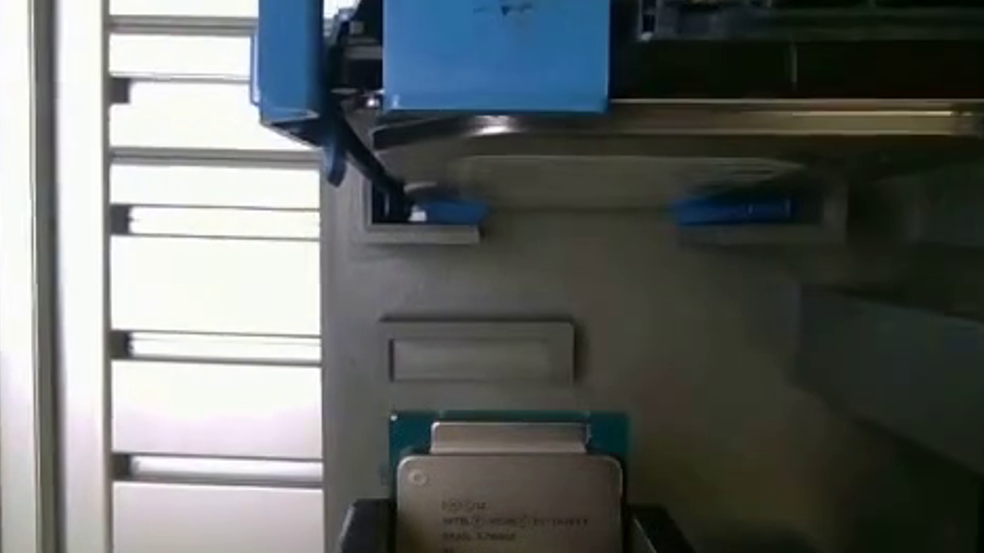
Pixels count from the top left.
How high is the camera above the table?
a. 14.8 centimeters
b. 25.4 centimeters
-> b
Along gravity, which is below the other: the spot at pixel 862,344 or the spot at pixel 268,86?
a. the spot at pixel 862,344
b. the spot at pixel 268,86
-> a
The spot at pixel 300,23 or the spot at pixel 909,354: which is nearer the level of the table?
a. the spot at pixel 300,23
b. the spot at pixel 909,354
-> b
